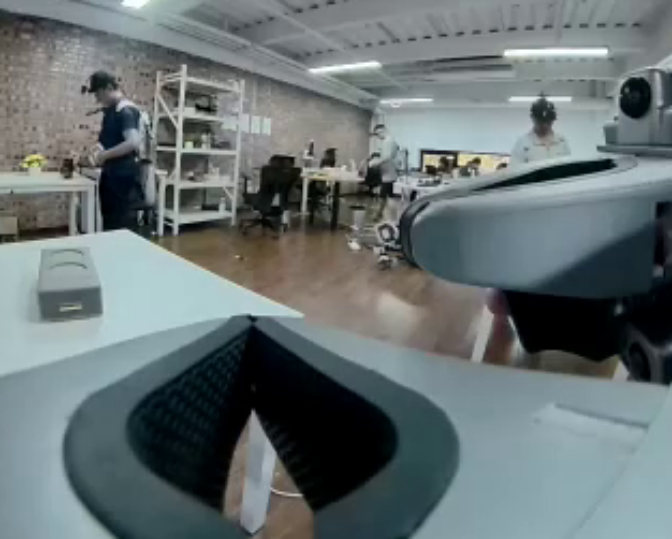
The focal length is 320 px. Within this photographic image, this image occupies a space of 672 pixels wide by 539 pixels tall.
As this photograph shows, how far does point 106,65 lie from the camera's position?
97.24 inches

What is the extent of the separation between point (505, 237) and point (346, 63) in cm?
547.9

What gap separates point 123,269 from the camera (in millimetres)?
743

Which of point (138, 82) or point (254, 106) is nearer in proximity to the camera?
point (138, 82)

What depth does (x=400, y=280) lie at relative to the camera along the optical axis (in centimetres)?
320.1

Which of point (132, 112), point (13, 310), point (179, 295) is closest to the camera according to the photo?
point (13, 310)

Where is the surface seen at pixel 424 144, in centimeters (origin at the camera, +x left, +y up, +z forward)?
(-165.6, 213.8, 563.0)

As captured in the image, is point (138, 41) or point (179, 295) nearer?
point (179, 295)

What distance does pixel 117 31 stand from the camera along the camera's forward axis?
2.363 metres

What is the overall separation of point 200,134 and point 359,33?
9.311 ft

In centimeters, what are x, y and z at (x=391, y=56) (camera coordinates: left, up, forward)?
(-103.4, 321.0, 442.6)

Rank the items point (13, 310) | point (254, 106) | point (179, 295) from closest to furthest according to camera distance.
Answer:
point (13, 310) → point (179, 295) → point (254, 106)

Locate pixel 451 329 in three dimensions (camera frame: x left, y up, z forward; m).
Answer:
(-0.814, -0.440, 2.418)

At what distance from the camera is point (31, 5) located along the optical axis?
1.514 meters

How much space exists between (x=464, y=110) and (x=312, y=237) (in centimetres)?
345.1

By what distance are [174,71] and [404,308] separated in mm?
3773

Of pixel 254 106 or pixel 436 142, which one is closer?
pixel 254 106

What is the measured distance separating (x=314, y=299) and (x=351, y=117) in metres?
4.572

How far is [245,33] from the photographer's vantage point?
3.761 m

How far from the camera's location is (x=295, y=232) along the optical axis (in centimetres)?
435.1

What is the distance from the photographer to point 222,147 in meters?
3.887

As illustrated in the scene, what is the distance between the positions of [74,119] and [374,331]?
11.503 ft

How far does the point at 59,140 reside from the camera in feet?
7.784
